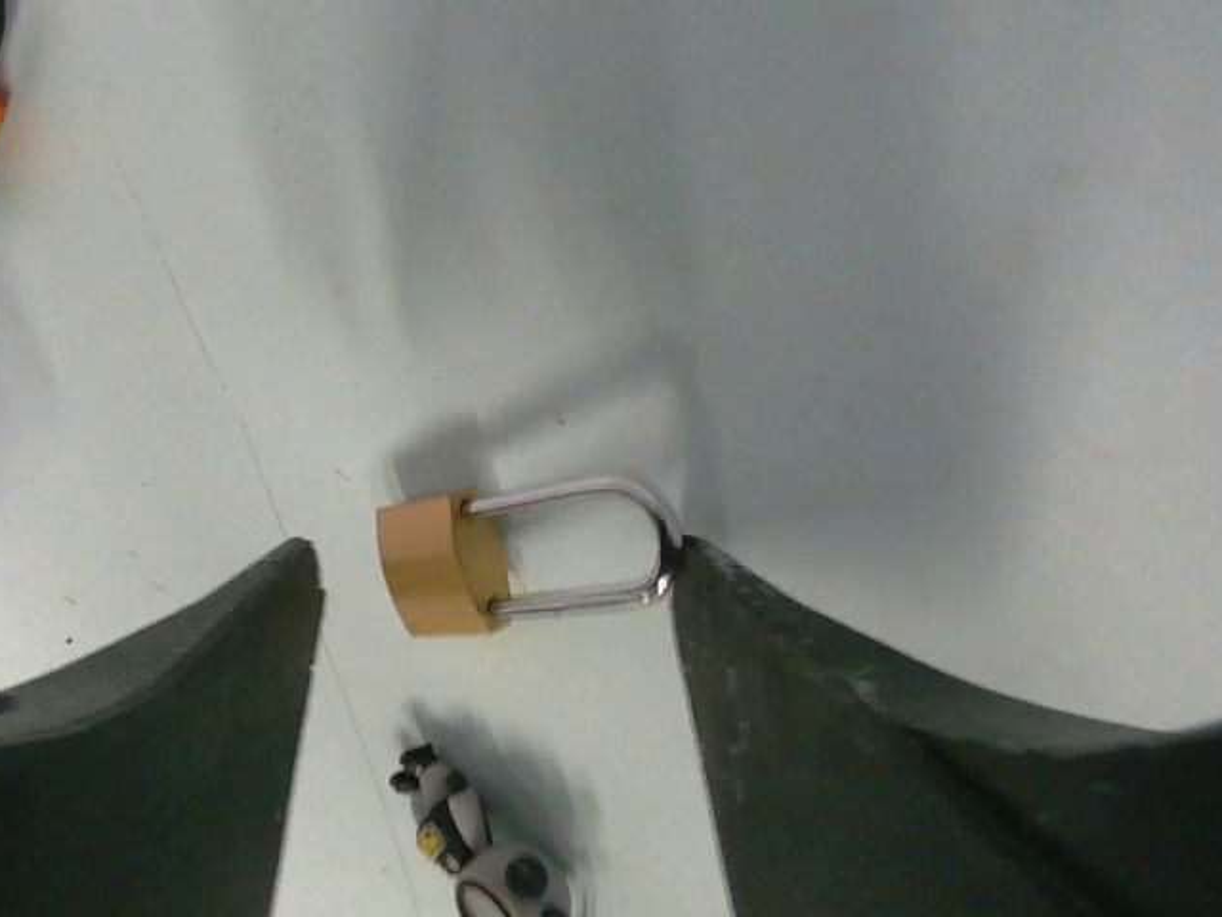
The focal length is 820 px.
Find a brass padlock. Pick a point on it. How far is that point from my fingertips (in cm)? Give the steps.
Where the fingertips would meet: at (496, 556), depth ≈ 14.9 cm
Brass padlock: at (443, 564), depth ≈ 16.9 cm
Forward = object depth - fingertip depth = 16.9 - 14.9 = 2.0 cm
Right of the fingertips ≈ -1.1 cm
Down from the fingertips ≈ 0.4 cm
Straight-line distance = √(forward² + right² + down²) = √(2.0² + (-1.1)² + 0.4²) = 2.3 cm
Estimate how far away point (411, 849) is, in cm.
22.0
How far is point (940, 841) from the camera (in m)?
0.060
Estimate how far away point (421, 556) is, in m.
0.172
